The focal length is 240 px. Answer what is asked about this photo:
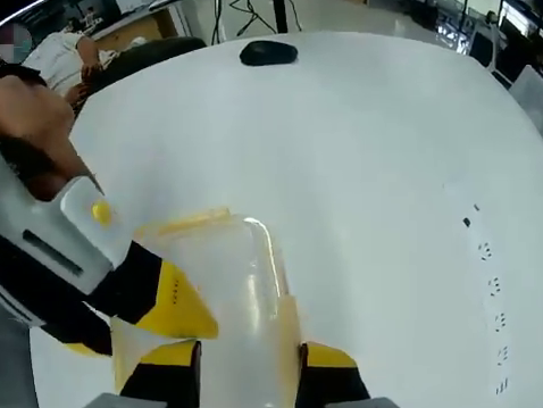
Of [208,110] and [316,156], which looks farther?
[208,110]

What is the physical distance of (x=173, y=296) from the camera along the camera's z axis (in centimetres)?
8.4

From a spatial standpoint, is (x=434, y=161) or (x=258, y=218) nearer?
(x=258, y=218)

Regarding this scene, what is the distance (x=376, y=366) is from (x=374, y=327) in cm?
3.6

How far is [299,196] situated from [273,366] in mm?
162

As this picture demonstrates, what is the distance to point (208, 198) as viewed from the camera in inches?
9.61

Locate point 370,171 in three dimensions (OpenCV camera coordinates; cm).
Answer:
(11.1, -3.8, 25.0)

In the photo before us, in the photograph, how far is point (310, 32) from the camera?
45.6 cm

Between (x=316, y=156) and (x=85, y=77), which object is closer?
(x=316, y=156)

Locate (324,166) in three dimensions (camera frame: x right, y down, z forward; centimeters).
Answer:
(5.8, -4.1, 25.6)

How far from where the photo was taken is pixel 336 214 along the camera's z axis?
22.8 centimetres

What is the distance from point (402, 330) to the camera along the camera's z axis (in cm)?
17.0

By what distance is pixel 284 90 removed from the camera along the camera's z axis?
1.081 ft

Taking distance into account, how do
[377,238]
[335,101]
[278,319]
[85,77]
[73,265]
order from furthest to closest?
[85,77] > [335,101] > [377,238] > [278,319] > [73,265]

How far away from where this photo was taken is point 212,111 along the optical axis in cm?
31.6

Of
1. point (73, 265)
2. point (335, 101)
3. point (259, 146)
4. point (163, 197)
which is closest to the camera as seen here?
point (73, 265)

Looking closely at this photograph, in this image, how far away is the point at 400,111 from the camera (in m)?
0.300

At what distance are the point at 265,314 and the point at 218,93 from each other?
1.034 feet

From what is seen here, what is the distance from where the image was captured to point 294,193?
24.1 cm

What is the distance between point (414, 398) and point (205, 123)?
400 millimetres

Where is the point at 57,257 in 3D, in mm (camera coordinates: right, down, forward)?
(-65, 15, 50)

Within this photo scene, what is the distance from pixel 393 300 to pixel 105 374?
298 mm

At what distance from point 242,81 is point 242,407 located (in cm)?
42.4
